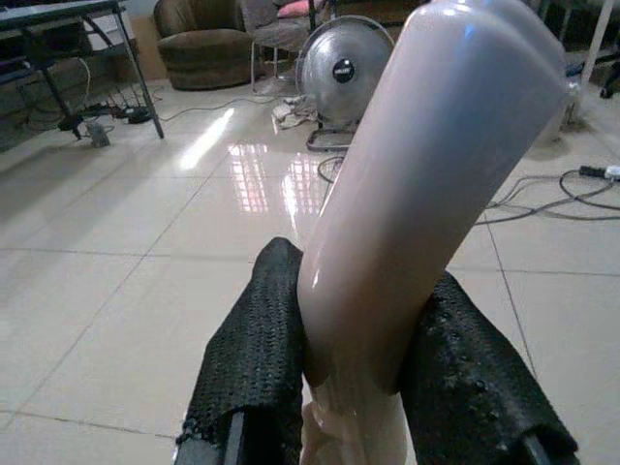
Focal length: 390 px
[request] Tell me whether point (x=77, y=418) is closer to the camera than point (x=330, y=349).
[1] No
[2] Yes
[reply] 1
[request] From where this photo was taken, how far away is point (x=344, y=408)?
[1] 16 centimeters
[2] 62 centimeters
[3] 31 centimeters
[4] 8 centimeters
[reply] 4
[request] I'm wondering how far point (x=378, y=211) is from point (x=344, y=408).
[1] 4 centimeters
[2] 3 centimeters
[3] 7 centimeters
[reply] 1
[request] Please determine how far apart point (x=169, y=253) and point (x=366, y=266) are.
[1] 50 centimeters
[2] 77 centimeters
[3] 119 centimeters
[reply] 3
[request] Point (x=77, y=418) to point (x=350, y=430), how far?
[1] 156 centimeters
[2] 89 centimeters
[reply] 2
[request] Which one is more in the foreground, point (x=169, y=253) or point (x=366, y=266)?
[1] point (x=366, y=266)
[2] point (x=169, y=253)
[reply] 1
